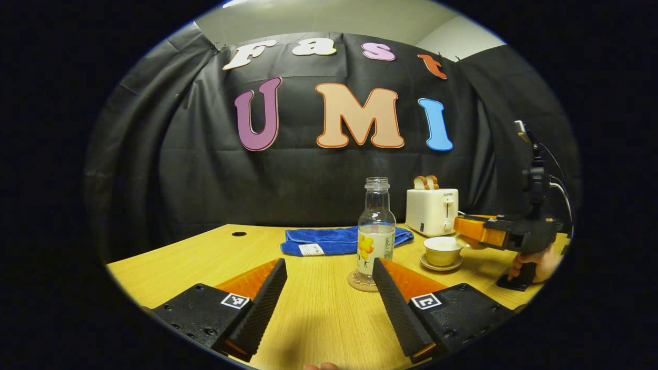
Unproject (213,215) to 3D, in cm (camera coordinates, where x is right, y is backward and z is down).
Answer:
(-50.6, -59.8, 15.0)

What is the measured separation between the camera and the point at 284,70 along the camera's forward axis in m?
0.591

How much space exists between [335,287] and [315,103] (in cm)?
67.2

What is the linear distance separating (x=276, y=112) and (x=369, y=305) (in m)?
0.719

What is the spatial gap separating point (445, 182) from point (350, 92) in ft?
1.929

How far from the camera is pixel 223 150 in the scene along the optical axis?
59.2 centimetres

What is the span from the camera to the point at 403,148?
2.053ft

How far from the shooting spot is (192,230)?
22.85 inches

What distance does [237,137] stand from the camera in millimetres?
596

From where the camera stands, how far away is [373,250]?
0.212 m

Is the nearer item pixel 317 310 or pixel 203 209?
pixel 317 310

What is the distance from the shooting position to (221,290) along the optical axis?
0.214ft

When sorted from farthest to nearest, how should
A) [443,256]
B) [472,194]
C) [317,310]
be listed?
[472,194]
[443,256]
[317,310]

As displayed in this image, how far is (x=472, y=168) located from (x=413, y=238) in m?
0.516

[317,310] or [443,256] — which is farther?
[443,256]

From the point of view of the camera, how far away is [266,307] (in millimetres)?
74

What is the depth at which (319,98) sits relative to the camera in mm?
595

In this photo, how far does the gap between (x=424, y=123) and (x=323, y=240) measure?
679 mm

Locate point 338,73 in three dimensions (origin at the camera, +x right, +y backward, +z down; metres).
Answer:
(0.043, -0.598, -0.565)

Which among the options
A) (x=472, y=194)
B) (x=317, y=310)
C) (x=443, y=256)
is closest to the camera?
(x=317, y=310)

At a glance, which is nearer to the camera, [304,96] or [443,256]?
[443,256]

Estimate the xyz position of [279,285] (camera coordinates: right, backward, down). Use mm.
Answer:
(-40, -108, 91)

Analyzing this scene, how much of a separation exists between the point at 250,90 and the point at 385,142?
25.76 inches
